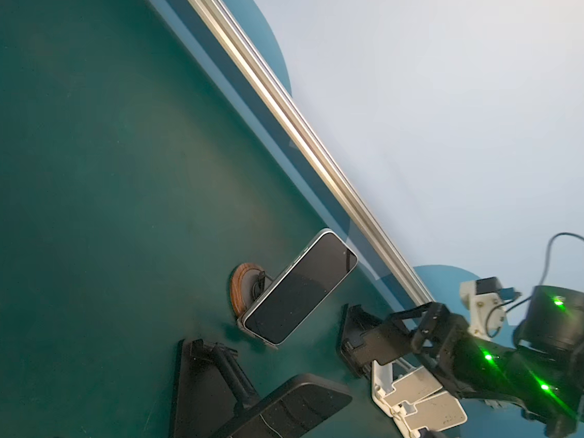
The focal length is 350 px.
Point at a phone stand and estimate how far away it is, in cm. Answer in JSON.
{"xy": [232, 429], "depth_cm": 25.5}
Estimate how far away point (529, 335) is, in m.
0.350
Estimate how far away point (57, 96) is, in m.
0.343
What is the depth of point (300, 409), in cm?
25.2
